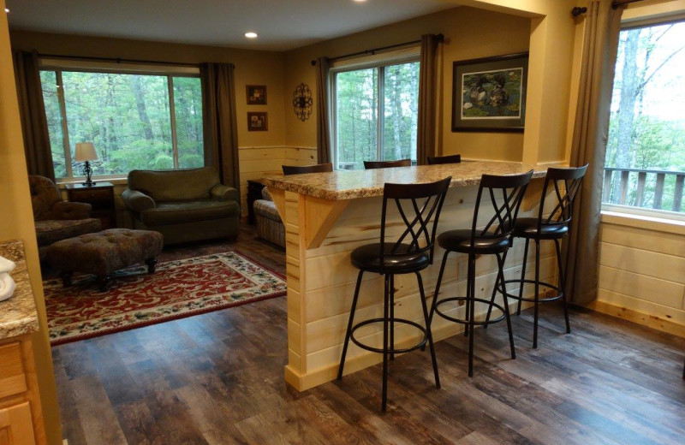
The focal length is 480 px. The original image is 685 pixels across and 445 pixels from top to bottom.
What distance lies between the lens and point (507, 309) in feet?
9.22

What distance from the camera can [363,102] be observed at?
5.96 metres

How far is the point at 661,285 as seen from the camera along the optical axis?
327cm

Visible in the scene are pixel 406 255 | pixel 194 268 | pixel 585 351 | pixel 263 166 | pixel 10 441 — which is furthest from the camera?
pixel 263 166

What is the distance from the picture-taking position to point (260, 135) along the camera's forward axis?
7.31 m

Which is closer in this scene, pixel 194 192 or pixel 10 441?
pixel 10 441

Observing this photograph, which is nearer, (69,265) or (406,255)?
(406,255)

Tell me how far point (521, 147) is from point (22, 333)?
149 inches

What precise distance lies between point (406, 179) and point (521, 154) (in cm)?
192

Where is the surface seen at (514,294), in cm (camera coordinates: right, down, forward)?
(128, 54, 354)

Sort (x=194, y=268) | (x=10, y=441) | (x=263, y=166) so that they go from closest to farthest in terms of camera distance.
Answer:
(x=10, y=441), (x=194, y=268), (x=263, y=166)

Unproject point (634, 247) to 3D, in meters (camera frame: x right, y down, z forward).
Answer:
(2.08, 0.18, 3.38)

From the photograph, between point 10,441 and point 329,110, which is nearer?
point 10,441

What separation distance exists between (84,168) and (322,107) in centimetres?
315

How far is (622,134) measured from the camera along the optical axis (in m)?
3.54

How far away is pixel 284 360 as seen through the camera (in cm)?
286

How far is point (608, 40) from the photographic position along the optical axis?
3.23 m

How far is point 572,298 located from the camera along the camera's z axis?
3600 millimetres

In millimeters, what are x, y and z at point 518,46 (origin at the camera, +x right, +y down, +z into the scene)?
(1474, -1474, 3980)

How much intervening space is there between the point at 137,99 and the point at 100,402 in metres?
5.00

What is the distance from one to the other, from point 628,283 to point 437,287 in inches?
62.9

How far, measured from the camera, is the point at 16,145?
5.16 ft

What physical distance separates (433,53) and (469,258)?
106 inches
